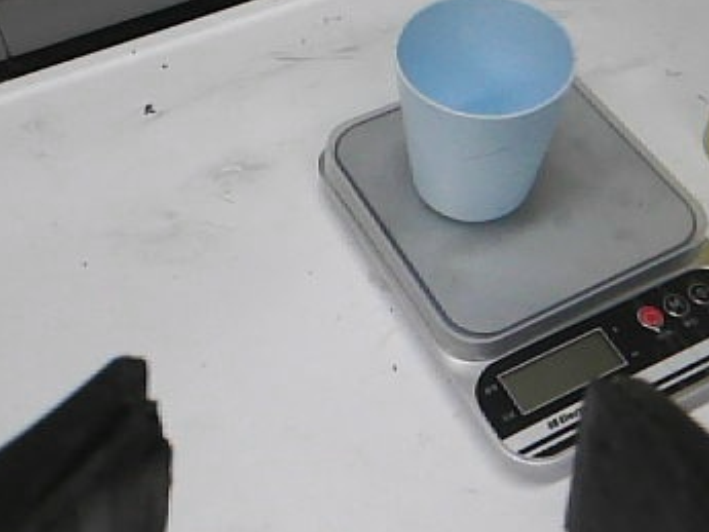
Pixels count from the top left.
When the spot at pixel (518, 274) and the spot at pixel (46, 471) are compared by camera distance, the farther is the spot at pixel (518, 274).
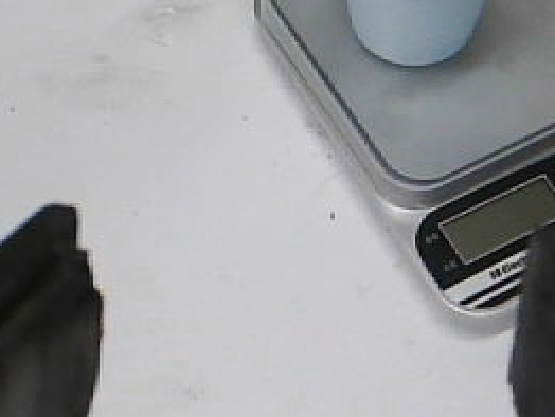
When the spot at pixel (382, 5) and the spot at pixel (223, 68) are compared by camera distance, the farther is the spot at pixel (223, 68).
